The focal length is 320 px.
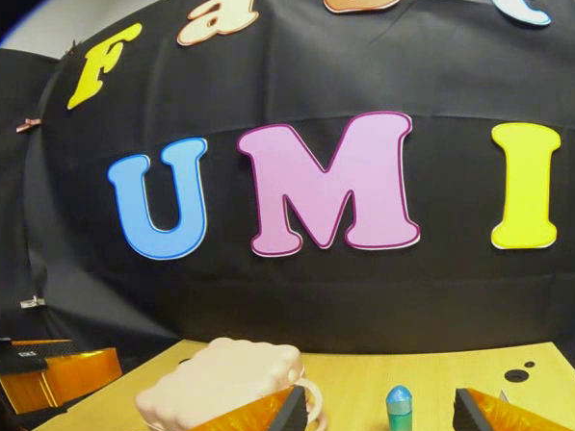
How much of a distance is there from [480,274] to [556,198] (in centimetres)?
26.7

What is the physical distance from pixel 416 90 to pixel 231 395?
711 millimetres

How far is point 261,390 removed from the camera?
1.323ft

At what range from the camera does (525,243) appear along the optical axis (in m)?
0.512

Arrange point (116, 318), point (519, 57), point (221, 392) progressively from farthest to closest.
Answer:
point (116, 318), point (519, 57), point (221, 392)

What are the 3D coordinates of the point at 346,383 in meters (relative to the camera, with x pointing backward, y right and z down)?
(-0.587, 0.112, 0.422)

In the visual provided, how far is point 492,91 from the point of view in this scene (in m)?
0.506

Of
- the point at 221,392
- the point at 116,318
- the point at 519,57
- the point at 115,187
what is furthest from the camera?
the point at 116,318

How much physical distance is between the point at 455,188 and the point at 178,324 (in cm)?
87.5

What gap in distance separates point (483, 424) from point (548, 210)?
2.111ft

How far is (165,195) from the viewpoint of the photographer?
2.386ft

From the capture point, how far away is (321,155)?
0.617 metres

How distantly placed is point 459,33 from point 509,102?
0.223m

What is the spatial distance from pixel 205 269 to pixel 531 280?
77.4 cm

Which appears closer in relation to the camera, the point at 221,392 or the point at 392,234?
the point at 221,392

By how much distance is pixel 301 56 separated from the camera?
0.612 m

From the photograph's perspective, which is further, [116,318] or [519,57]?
[116,318]

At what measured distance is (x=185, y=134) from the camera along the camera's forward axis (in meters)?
0.702

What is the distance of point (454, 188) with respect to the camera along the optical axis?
55.0cm

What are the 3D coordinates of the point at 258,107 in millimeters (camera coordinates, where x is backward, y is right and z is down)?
(-647, -76, -269)

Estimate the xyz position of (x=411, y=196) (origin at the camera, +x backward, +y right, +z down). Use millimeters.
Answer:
(-576, 242, -47)

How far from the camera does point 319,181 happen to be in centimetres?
62.1

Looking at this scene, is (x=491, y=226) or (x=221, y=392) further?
(x=491, y=226)
